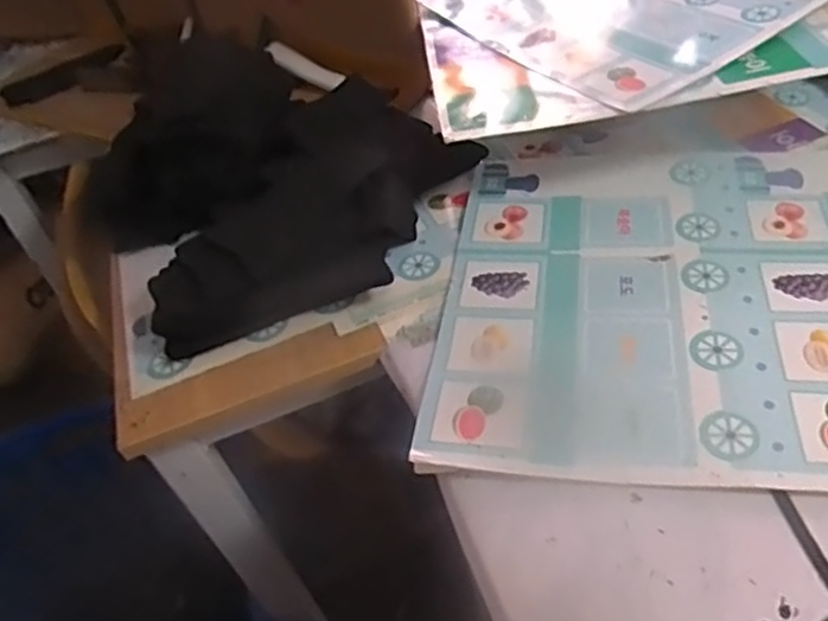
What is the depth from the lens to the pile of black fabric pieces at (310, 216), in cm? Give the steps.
Edges: (95, 163), (480, 160)
True size across the line of sight ~ 36.5 cm
Size in the image = sqrt((480 - 95)**2 + (163 - 160)**2) = 385 px
Focal length ~ 710 px
Depth = focal length * true size / size in the image = 710 * 36.5 / 385 = 67.3 cm
